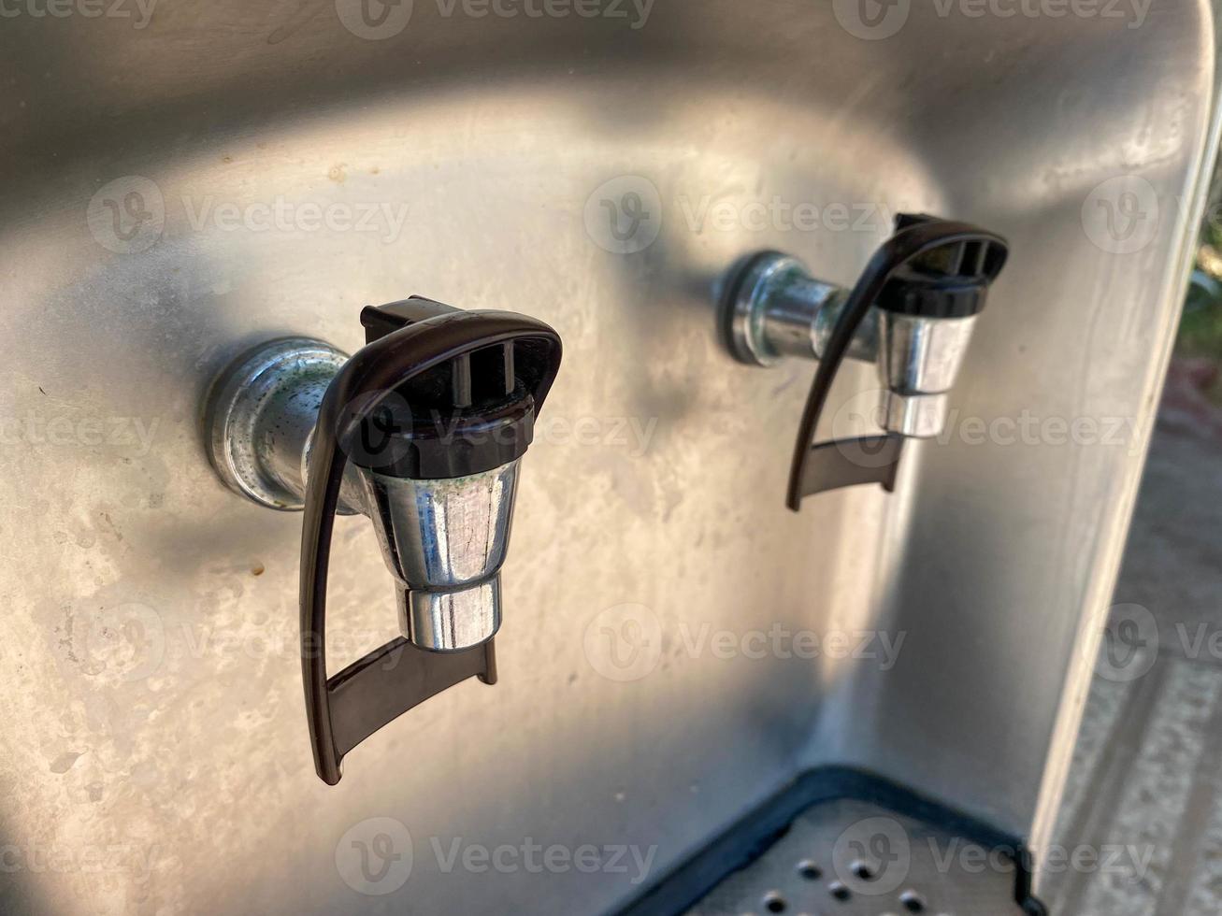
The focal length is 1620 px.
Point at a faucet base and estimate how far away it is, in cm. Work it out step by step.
Pixel: (273, 422)
Opposite edges: (264, 505), (282, 337)
Apparent size = √((282 − 264)² + (505 − 337)²) = 169 px
Real size ≈ 3.4 cm
Distance = focal length × real size ÷ apparent size = 1620 × 3.4 ÷ 169 = 32.6 cm
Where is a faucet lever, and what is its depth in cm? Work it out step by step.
Pixel: (396, 473)
Opposite edges: (337, 780), (403, 301)
Apparent size = √((403 − 337)² + (780 − 301)²) = 484 px
Real size ≈ 8.9 cm
Distance = focal length × real size ÷ apparent size = 1620 × 8.9 ÷ 484 = 29.8 cm
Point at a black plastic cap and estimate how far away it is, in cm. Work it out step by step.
Pixel: (943, 278)
Opposite edges: (879, 295), (1005, 260)
Apparent size = √((1005 − 879)² + (295 − 260)²) = 131 px
Real size ≈ 3.1 cm
Distance = focal length × real size ÷ apparent size = 1620 × 3.1 ÷ 131 = 38.3 cm
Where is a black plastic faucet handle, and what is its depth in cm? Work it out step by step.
Pixel: (334, 442)
Opposite edges: (326, 780), (448, 307)
Apparent size = √((448 − 326)² + (780 − 307)²) = 488 px
Real size ≈ 8.9 cm
Distance = focal length × real size ÷ apparent size = 1620 × 8.9 ÷ 488 = 29.5 cm
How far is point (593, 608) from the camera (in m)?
0.439
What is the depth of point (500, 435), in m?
0.289
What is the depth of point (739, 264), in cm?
43.4
